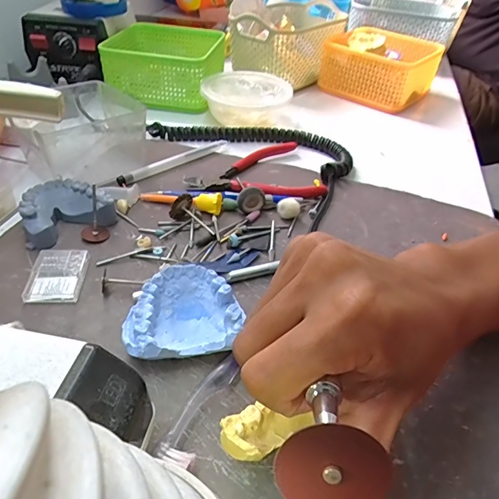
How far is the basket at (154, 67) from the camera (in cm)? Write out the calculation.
Edge pixels: (101, 65), (224, 65)
Actual size ≈ 16.2 cm
Size in the image = 224 - 101 = 123 px
Focal length ≈ 420 px
Depth = focal length × actual size / size in the image = 420 × 16.2 / 123 = 55.3 cm
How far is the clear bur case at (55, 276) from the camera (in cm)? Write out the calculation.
Edge pixels: (23, 302), (87, 250)
Actual size ≈ 5.7 cm
Size in the image = √((87 - 23)² + (302 - 250)²) = 82 px
Depth = focal length × actual size / size in the image = 420 × 5.7 / 82 = 29.2 cm
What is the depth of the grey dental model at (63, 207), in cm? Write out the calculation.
Edge pixels: (23, 227), (112, 198)
Actual size ≈ 7.4 cm
Size in the image = √((112 - 23)² + (227 - 198)²) = 94 px
Depth = focal length × actual size / size in the image = 420 × 7.4 / 94 = 33.1 cm
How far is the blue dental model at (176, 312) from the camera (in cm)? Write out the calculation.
Edge pixels: (123, 321), (244, 321)
Actual size ≈ 7.4 cm
Size in the image = 244 - 123 = 121 px
Depth = focal length × actual size / size in the image = 420 × 7.4 / 121 = 25.7 cm
